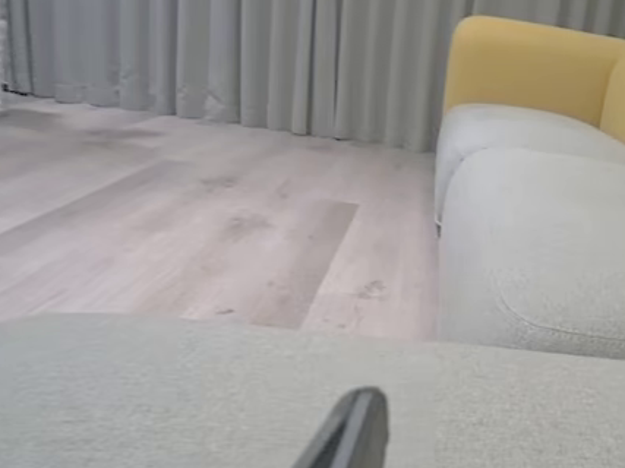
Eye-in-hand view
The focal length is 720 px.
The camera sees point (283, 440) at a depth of 13.2 in.
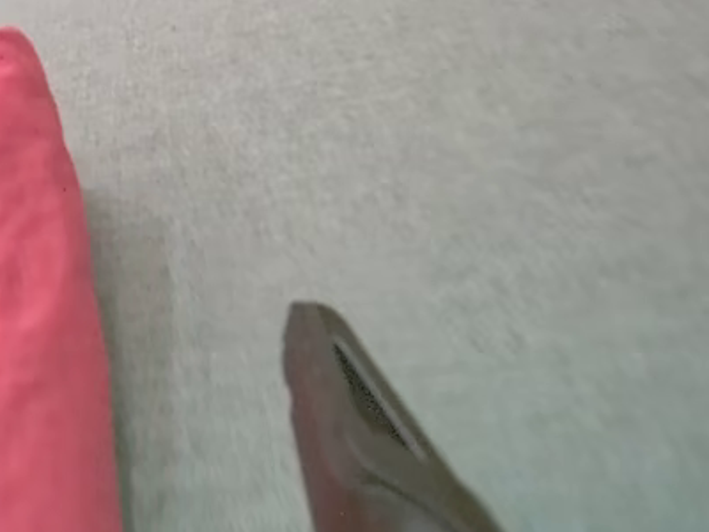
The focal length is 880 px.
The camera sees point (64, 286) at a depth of 6.1 in.
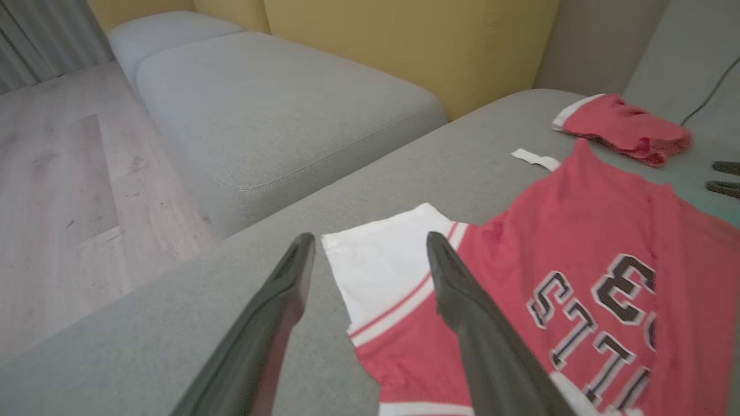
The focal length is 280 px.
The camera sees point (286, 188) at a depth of 19.1 in.
